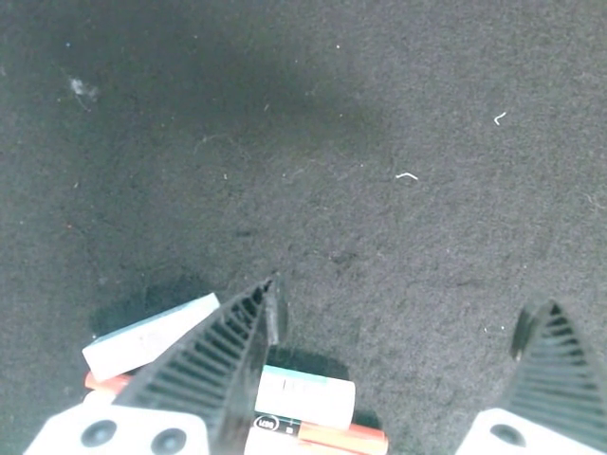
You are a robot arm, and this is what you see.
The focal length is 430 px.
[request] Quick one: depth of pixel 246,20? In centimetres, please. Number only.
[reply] 19.0
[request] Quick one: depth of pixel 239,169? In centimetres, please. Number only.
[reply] 19.6
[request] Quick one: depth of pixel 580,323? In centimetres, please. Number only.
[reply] 20.0
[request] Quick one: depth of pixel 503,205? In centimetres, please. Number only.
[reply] 19.5
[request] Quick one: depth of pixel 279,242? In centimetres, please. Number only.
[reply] 19.9
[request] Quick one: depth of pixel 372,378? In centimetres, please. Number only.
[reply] 20.5
